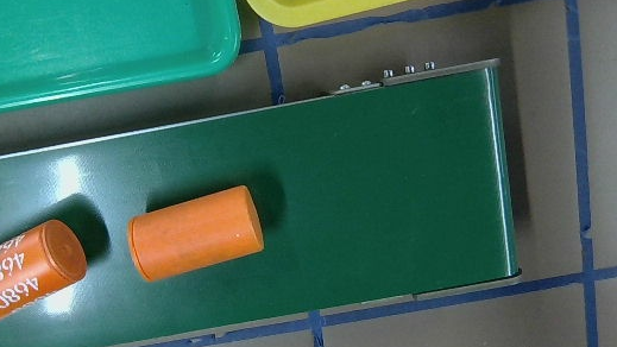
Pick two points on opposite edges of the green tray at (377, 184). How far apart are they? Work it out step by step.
True size ≈ 14.7 cm
Edge pixels: (179, 125), (213, 327)
Apparent size = √((213 − 179)² + (327 − 125)²) = 205 px
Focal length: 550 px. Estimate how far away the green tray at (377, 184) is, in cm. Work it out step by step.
Depth = focal length × true size / apparent size = 550 × 14.7 / 205 = 39.4 cm
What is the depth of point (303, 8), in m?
0.40
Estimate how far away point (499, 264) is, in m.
0.39
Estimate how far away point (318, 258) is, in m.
0.39
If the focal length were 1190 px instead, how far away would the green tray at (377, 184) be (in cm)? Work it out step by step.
Depth = focal length × true size / apparent size = 1190 × 14.7 / 205 = 85.3 cm
